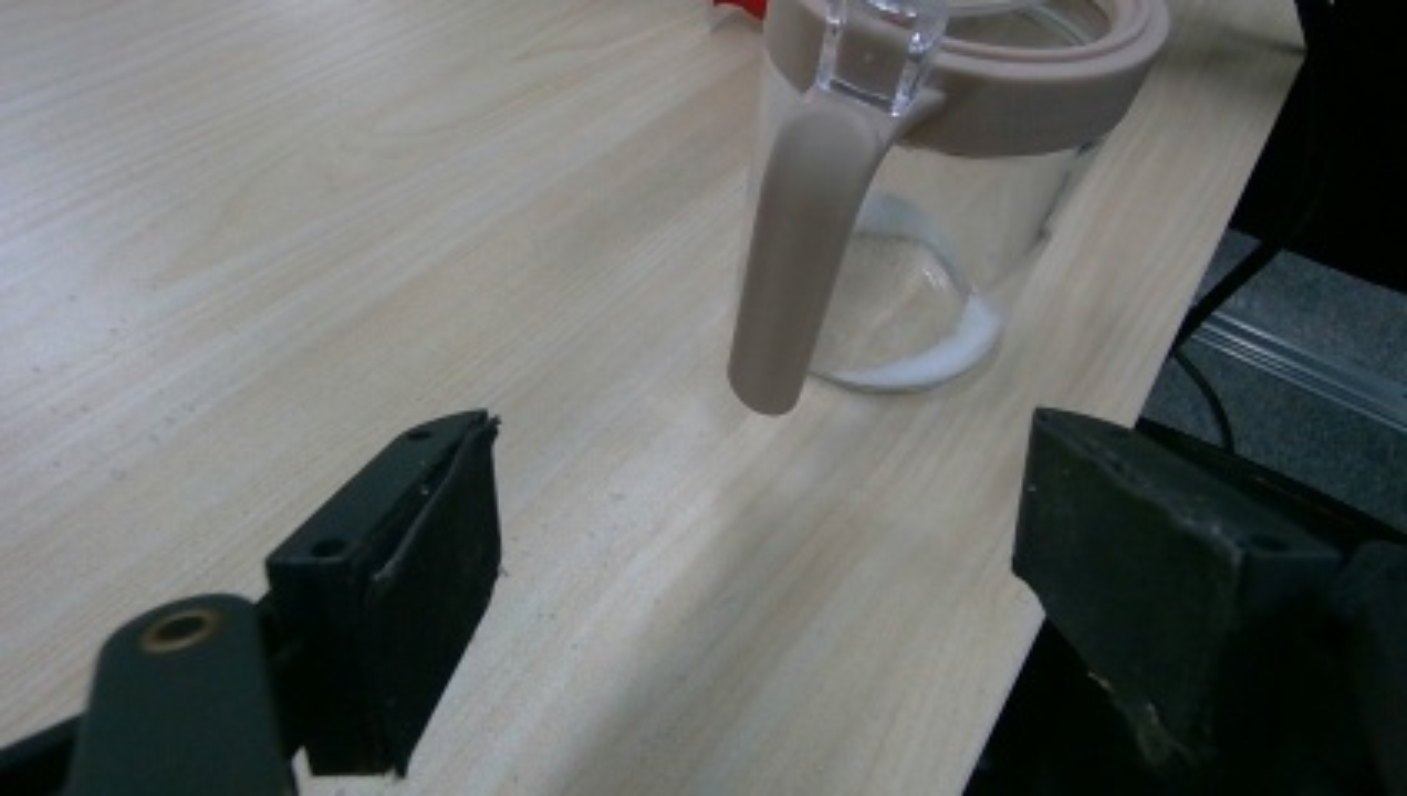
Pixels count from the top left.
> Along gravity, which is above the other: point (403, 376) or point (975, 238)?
point (975, 238)
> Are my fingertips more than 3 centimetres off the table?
Yes
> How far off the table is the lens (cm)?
15.1
